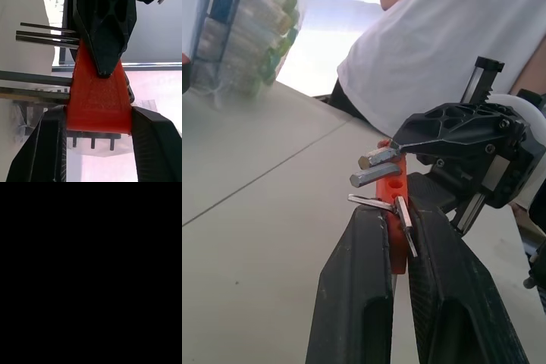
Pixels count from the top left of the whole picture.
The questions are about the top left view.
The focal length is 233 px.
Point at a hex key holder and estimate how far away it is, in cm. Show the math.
Pixel: (98, 99)
Endpoints: (71, 86), (126, 89)
Apparent size = √((126 − 71)² + (89 − 86)²) = 55 px
Real size ≈ 2.3 cm
Distance = focal length × real size ÷ apparent size = 233 × 2.3 ÷ 55 = 9.7 cm
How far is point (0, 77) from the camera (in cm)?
10.6
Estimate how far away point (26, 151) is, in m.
0.070
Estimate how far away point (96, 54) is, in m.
0.099
